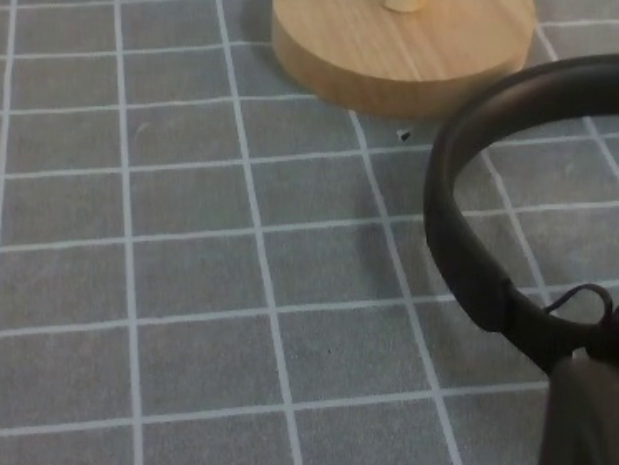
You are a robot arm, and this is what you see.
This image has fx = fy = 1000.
Pixel (67, 113) vs pixel (365, 407), which is nearer the lens?
pixel (365, 407)
The headband at pixel (581, 83) vs pixel (443, 213), which is nearer the lens?
pixel (443, 213)
Pixel (68, 402) vs pixel (435, 132), which is nearer the lens?
pixel (68, 402)
What's the range from the camera to pixel (213, 228)? No need to be exact. Write numbers in words.
three hundred seventy-two millimetres
What is the depth value of pixel (301, 274)? No need to be exact. Write numbers in words.
three hundred fifty-nine millimetres
